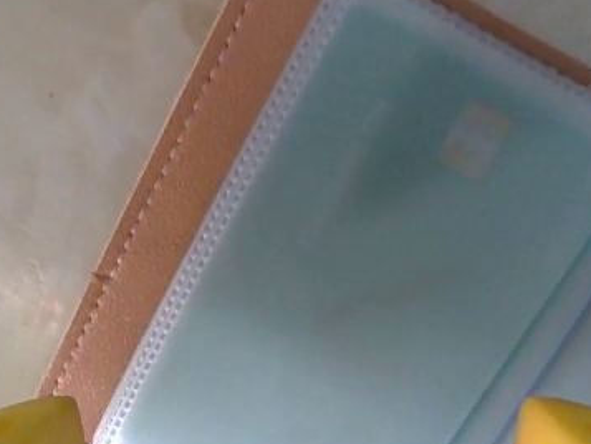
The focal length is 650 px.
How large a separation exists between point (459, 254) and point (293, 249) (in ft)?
0.089

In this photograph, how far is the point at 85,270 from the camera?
120 mm

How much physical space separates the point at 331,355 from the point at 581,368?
4.3 centimetres

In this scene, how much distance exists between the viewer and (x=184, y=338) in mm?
114

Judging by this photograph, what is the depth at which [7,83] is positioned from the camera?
0.111 meters

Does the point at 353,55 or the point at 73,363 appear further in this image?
the point at 73,363

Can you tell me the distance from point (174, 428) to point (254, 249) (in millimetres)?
36

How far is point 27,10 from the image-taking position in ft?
0.354

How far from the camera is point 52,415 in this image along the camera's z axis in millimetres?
85

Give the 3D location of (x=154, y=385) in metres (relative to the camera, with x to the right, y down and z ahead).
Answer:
(-0.025, 0.029, 0.116)

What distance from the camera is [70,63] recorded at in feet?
0.361

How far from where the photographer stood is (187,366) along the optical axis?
11.5 centimetres

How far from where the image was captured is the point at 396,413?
115 mm

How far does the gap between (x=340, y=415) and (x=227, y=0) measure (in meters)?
0.073

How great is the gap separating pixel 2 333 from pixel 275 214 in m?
0.058

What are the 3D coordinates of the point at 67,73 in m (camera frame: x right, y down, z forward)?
(-0.039, -0.026, 0.110)

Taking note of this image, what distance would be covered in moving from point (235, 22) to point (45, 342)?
0.226 ft

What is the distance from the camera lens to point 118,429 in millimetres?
118

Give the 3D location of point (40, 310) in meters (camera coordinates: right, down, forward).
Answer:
(-0.047, 0.016, 0.122)
